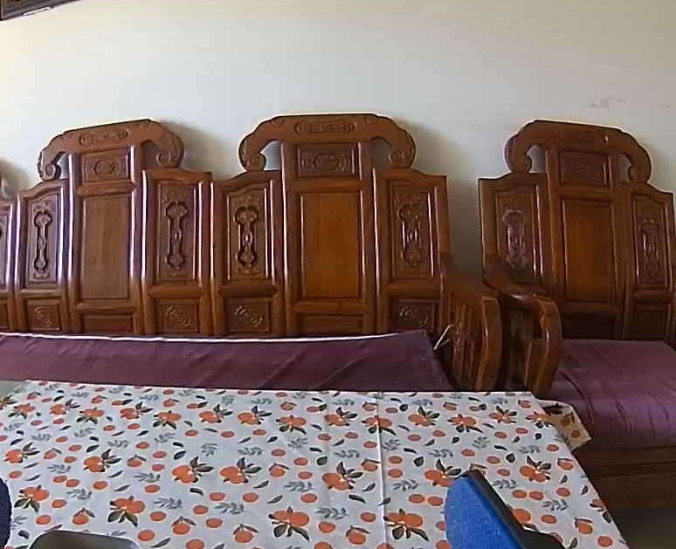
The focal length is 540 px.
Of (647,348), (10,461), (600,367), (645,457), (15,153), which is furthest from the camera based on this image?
(15,153)

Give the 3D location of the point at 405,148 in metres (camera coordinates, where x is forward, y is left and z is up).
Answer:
(1.568, -0.209, 0.372)

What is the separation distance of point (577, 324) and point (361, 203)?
76.0 cm

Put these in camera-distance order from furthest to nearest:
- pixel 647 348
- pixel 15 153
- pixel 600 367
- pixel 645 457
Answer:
pixel 15 153 → pixel 647 348 → pixel 600 367 → pixel 645 457

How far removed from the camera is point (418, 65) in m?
1.572

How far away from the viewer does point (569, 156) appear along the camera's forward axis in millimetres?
1556

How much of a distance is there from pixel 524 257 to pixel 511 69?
0.588 metres

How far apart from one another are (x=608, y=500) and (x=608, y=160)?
1033mm

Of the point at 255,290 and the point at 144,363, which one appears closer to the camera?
the point at 144,363

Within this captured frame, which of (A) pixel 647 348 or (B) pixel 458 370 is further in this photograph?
(A) pixel 647 348

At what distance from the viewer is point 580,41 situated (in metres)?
1.531

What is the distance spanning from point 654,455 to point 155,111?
1686mm

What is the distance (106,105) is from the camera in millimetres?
1611

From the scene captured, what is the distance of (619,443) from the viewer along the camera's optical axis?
979mm

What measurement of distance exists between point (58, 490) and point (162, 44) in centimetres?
143.4

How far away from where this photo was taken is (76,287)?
1.603 m

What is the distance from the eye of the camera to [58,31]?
1557 millimetres

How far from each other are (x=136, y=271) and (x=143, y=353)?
0.309 meters

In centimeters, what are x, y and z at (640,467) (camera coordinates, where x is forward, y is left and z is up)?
(98.6, -68.1, -38.6)

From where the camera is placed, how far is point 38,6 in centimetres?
151.6

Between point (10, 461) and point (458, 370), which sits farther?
point (458, 370)

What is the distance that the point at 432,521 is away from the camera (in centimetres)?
59.4

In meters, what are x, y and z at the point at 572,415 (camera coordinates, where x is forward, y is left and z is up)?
(0.991, -0.485, -0.267)
